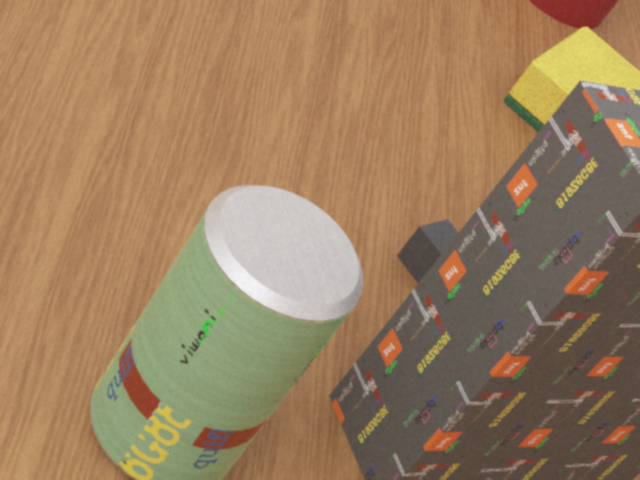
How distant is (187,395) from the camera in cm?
54.4

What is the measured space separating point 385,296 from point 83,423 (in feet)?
0.672

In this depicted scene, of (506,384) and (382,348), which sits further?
(382,348)

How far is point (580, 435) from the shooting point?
655 millimetres

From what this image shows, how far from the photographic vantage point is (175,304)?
0.534 metres

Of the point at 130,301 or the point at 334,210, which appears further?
the point at 334,210

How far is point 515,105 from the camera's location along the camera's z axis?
0.930 metres

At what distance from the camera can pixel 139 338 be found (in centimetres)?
55.7

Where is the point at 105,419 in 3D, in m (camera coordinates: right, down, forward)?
(-0.086, 0.072, 0.576)

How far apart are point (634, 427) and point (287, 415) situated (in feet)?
0.534

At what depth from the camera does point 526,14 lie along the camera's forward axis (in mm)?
1037

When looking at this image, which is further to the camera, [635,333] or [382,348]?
[382,348]

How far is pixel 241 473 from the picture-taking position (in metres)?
0.613

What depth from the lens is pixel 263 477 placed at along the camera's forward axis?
0.617 meters

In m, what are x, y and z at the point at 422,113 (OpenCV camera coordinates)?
(0.063, -0.077, 0.878)

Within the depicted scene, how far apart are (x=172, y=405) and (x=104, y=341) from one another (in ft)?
0.286

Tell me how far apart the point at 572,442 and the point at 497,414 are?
68 mm
